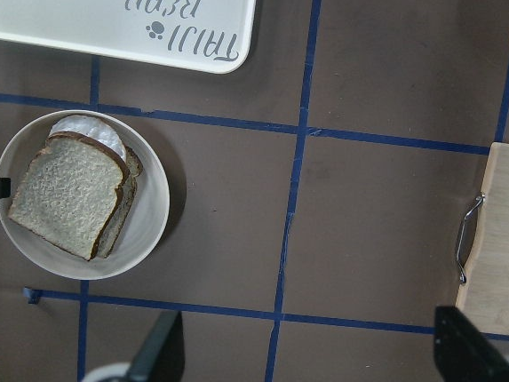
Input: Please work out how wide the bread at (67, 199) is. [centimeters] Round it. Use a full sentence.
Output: The breadth of the bread at (67, 199) is about 10 centimeters.
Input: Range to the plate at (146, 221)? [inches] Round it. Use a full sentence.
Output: In camera coordinates, the plate at (146, 221) has a depth of 19 inches.
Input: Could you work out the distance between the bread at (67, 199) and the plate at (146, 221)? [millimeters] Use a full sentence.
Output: The bread at (67, 199) and the plate at (146, 221) are 89 millimeters apart.
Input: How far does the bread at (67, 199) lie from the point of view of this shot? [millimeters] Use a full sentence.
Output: From the lens, the bread at (67, 199) is about 457 millimeters away.
